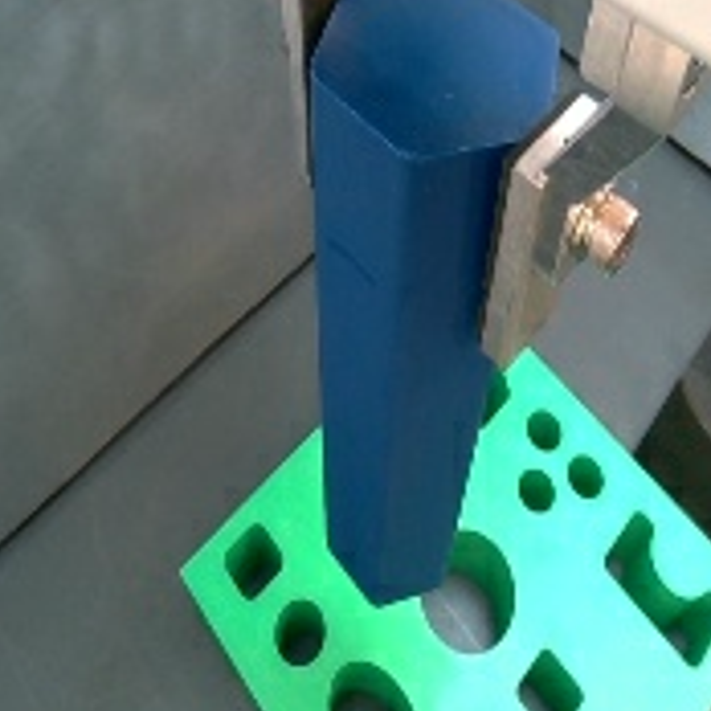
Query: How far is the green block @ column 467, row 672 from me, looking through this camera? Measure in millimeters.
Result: 329 mm
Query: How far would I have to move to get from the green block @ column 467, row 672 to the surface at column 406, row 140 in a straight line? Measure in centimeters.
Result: 26.3 cm
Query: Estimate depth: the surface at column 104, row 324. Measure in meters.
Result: 0.414 m
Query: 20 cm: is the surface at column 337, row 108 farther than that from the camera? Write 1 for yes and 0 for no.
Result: 0
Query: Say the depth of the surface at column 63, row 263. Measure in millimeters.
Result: 399 mm
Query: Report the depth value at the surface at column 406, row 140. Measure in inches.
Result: 4.8 in
